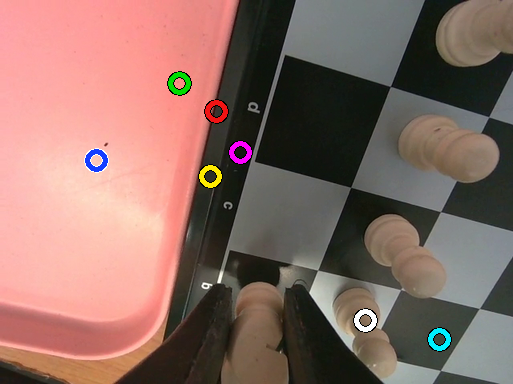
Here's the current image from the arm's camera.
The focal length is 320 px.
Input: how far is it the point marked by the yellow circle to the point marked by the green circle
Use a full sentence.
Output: The direct distance between the point marked by the yellow circle and the point marked by the green circle works out to 1.3 inches.
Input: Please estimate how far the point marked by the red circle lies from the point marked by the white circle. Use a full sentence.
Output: The actual distance between the point marked by the red circle and the point marked by the white circle is close to 3.1 inches.
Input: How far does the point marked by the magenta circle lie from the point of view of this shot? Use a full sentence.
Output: The point marked by the magenta circle lies at roughly 3.8 inches from the camera.
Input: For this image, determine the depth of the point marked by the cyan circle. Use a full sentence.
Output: The range from the camera to the point marked by the cyan circle is 4.7 inches.
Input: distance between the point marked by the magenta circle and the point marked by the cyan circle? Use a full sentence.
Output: The segment joining the point marked by the magenta circle and the point marked by the cyan circle has a length of 4.1 inches.
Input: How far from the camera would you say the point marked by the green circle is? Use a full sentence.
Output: Along the camera's viewing axis, the point marked by the green circle is 4.0 inches out.
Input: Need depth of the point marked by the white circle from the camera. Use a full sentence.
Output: The camera sees the point marked by the white circle at a depth of 3.9 inches.
